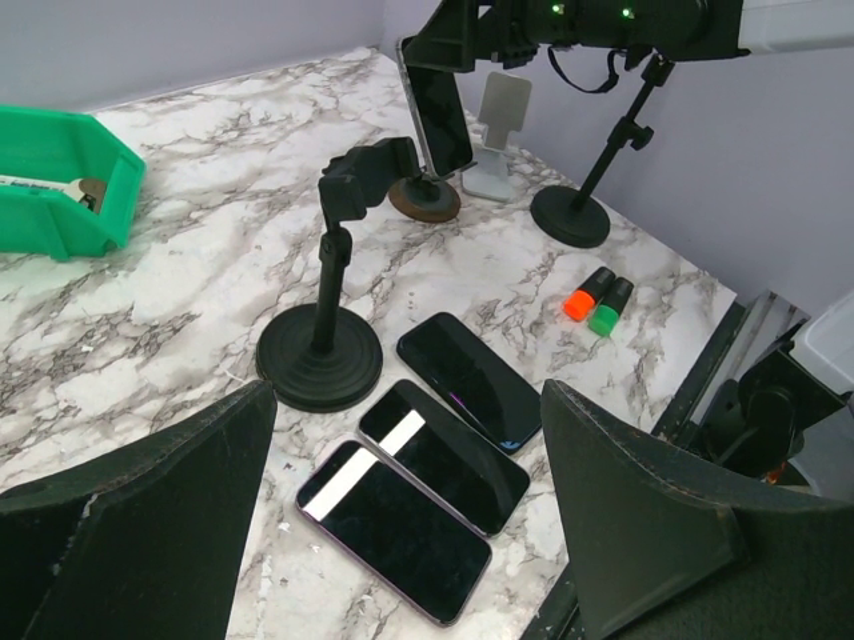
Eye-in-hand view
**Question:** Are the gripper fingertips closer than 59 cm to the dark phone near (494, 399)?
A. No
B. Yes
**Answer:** B

